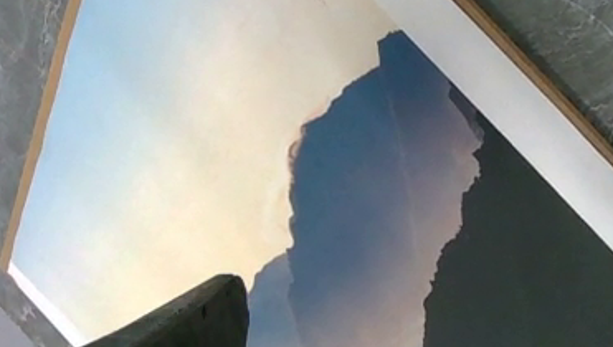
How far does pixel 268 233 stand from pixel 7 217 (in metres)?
0.184

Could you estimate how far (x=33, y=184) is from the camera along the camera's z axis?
0.336m

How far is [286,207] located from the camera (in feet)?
0.767

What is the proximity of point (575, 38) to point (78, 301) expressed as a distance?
28.5 centimetres

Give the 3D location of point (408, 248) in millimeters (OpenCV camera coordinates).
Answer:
(30, 22, 207)

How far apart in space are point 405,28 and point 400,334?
10.2 centimetres

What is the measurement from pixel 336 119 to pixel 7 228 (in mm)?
229

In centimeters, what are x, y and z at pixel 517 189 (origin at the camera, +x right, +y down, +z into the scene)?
(5.2, 0.4, 17.2)

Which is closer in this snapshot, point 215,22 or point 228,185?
point 215,22

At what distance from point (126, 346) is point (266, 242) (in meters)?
0.142

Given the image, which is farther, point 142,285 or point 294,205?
point 142,285

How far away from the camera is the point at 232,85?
0.224m

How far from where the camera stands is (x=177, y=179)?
0.265 meters

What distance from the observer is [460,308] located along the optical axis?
205 millimetres

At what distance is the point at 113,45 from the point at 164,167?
0.044 m

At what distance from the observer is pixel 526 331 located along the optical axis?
192mm

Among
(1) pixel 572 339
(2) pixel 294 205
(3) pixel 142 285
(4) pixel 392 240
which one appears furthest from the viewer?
(3) pixel 142 285

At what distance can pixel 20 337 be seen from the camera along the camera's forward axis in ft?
1.616

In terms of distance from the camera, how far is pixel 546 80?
0.511 ft

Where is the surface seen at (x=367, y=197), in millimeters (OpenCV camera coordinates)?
(18, 7, 209)

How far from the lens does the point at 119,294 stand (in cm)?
33.5

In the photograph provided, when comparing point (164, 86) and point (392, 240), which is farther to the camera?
point (164, 86)

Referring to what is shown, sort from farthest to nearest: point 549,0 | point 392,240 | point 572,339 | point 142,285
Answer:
point 142,285 > point 392,240 > point 572,339 > point 549,0
